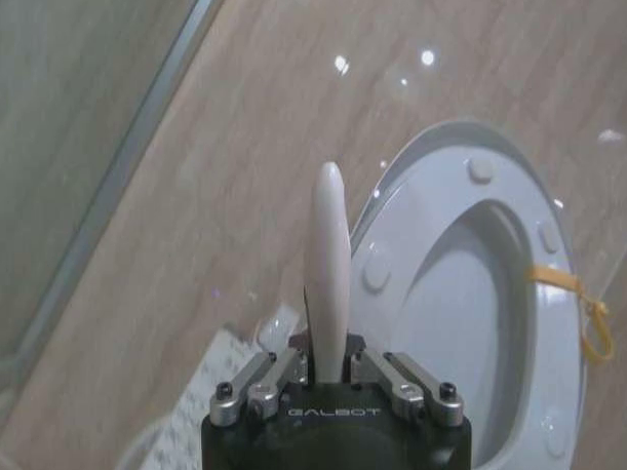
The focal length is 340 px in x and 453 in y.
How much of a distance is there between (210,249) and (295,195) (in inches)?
8.22

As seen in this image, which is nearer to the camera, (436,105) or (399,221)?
(399,221)

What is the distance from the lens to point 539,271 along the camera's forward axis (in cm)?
47.6

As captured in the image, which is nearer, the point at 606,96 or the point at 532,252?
the point at 532,252

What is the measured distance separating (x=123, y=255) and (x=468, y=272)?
694 mm

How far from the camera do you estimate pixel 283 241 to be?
769 millimetres

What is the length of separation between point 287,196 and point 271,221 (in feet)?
0.189

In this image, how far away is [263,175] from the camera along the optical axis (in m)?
0.732

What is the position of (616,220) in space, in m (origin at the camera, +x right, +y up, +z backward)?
(0.759, 0.028, -0.829)

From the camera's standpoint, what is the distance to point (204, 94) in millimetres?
718

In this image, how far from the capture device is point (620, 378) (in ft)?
2.354

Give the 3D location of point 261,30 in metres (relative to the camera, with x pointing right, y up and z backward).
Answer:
(-0.117, 0.337, -0.731)

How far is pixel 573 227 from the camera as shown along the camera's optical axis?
32.57 inches

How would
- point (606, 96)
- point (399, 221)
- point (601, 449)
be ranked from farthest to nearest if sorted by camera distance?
point (606, 96) → point (601, 449) → point (399, 221)

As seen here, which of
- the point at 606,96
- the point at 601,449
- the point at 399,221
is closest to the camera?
the point at 399,221

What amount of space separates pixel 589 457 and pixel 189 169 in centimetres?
97.5

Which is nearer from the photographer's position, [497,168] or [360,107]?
[497,168]

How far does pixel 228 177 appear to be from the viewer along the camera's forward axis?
2.380 ft

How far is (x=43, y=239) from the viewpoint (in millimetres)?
658

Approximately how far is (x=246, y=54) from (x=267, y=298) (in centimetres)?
41.6

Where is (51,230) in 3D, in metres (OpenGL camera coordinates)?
(-0.530, 0.007, -0.662)

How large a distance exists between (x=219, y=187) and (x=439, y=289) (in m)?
0.477

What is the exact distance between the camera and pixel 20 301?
65.2 cm
